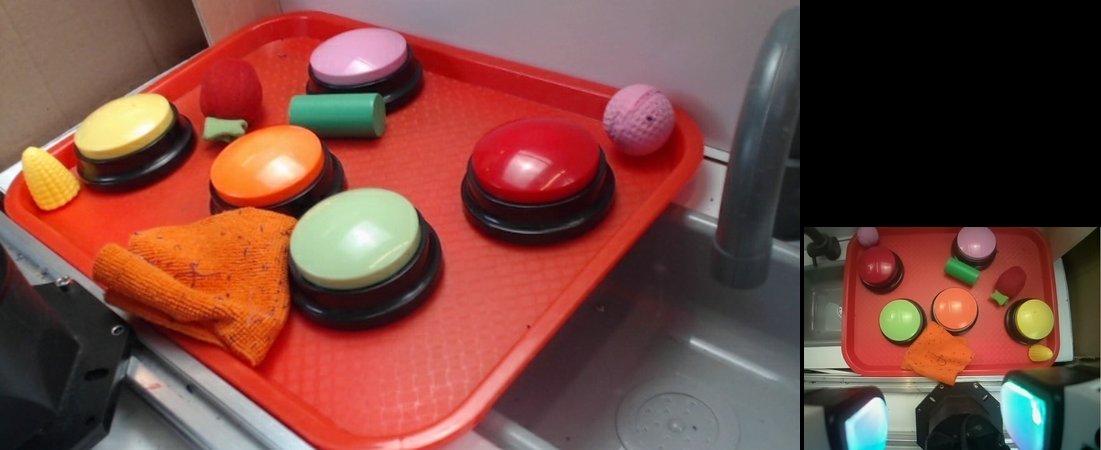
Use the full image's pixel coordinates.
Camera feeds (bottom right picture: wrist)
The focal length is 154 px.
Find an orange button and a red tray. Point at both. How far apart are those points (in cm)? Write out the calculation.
Orange button: at (955, 308), depth ≈ 26.9 cm
Red tray: at (925, 273), depth ≈ 29.8 cm
Gap across the image ≈ 9.5 cm
Depth gap = 29.8 - 26.9 = 2.9 cm
Distance = √(gap across the image² + depth gap²) = √(9.5² + 2.9²) = 9.9 cm
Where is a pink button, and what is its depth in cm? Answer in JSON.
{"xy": [975, 242], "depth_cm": 26.5}
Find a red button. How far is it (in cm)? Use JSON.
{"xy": [877, 266], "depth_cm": 26.9}
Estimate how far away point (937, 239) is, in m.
0.302
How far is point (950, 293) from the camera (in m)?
0.270
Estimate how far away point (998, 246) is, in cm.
30.0
